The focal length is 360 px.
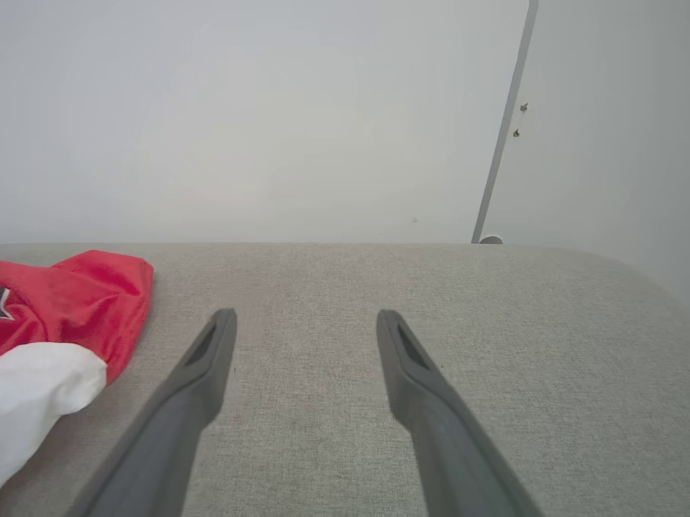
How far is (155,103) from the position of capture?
18.91 inches

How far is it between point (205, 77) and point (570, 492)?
555 millimetres

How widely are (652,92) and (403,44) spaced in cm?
40.2

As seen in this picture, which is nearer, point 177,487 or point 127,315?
point 177,487

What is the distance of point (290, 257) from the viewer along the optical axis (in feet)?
1.260

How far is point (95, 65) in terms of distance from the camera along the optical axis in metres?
0.447

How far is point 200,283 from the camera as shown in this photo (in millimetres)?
329

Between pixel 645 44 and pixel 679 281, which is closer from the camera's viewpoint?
pixel 645 44

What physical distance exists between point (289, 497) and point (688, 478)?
0.217 m

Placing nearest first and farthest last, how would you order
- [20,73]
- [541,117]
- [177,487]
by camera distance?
[177,487] < [20,73] < [541,117]

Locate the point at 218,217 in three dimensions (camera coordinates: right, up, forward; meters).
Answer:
(-0.210, 0.069, 0.576)

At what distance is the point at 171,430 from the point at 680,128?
816mm

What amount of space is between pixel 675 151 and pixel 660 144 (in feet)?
0.110

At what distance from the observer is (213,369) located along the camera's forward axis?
0.085 meters

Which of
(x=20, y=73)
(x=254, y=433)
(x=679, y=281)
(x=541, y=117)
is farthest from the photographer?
(x=679, y=281)

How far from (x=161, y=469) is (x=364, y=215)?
0.544 m

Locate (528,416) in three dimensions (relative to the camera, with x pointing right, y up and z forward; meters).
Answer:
(0.112, -0.098, 0.231)

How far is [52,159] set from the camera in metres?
0.506

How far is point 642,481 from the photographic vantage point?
203 millimetres

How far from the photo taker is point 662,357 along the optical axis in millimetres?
285

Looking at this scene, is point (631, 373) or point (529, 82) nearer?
point (631, 373)

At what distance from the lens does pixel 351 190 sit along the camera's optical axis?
0.568 meters

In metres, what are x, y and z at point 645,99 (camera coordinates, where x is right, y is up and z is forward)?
(0.455, 0.242, 0.578)
